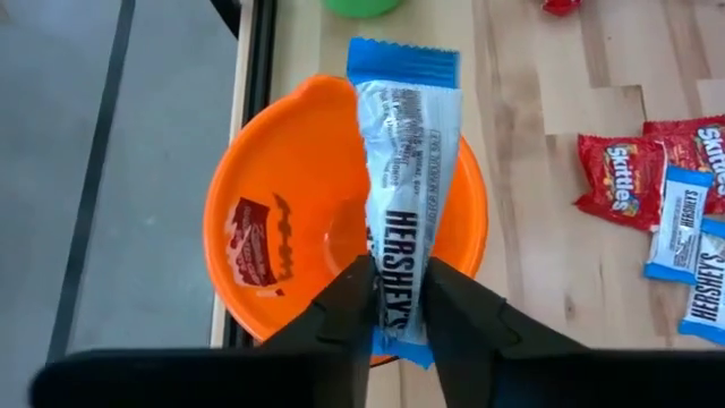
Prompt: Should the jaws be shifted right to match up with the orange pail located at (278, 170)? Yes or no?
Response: No.

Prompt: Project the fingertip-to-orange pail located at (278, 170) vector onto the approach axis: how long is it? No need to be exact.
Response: Approximately 17 centimetres.

